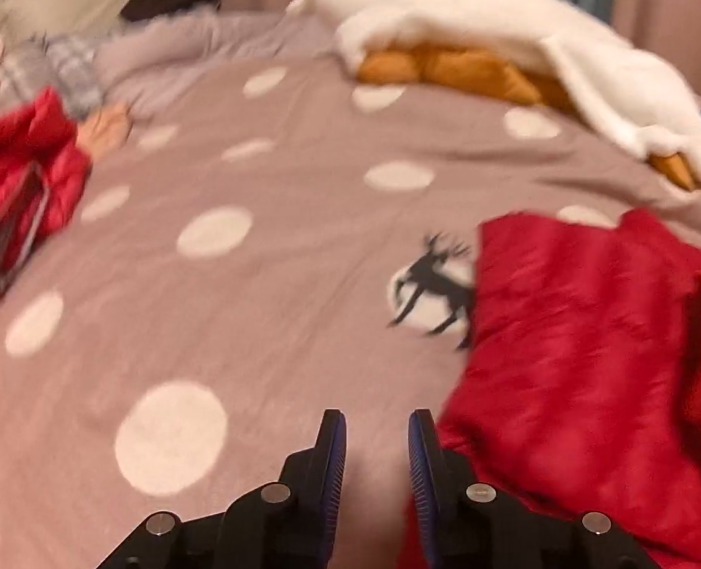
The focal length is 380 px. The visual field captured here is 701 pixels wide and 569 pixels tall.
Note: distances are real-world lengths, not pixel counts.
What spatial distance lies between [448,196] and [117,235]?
316 mm

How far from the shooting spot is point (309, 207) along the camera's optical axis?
329 mm

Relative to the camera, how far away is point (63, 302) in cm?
25.4

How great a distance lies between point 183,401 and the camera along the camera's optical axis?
0.189 meters

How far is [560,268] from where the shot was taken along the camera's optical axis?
17.2 cm

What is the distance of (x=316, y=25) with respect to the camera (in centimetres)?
92.7

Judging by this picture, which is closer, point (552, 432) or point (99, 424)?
point (552, 432)

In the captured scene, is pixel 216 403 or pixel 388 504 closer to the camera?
pixel 388 504

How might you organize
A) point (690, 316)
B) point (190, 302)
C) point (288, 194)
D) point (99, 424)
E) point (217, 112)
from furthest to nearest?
point (217, 112), point (288, 194), point (190, 302), point (99, 424), point (690, 316)

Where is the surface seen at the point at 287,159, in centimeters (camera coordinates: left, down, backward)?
(7.1, -14.0, -40.8)

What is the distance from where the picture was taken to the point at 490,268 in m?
0.196

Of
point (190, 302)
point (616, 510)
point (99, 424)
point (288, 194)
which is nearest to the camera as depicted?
point (616, 510)

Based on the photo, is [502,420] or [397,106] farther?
[397,106]

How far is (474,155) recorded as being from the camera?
0.385 meters

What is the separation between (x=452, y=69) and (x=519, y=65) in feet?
0.291

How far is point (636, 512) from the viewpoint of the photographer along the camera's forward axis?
0.305ft

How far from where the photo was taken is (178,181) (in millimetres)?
389

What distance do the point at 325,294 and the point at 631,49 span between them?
55.4cm

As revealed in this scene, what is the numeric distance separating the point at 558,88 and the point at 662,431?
455 millimetres

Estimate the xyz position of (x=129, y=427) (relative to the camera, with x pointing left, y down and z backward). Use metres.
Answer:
(0.123, 0.074, -0.175)

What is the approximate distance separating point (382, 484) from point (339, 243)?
0.590ft

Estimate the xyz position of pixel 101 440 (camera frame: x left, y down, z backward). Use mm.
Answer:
(141, 81, -167)

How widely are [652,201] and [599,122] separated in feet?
0.378
